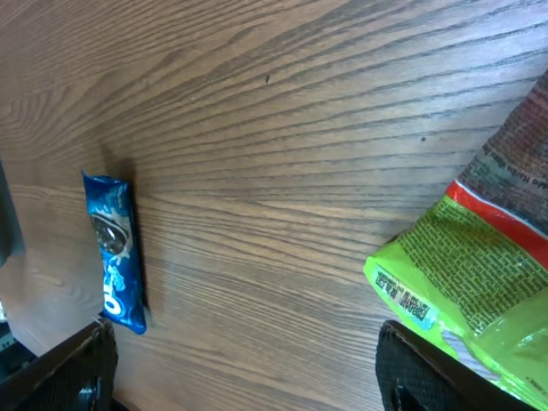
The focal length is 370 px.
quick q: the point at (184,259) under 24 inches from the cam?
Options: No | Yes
Yes
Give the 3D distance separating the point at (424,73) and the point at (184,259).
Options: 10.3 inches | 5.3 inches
10.3 inches
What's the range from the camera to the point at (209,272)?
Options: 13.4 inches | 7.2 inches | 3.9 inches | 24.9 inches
13.4 inches
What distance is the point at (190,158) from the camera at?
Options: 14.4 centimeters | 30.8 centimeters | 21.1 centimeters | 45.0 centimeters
30.8 centimeters
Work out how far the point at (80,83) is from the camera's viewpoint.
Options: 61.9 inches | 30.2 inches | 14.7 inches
14.7 inches
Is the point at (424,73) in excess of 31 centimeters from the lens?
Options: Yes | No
No
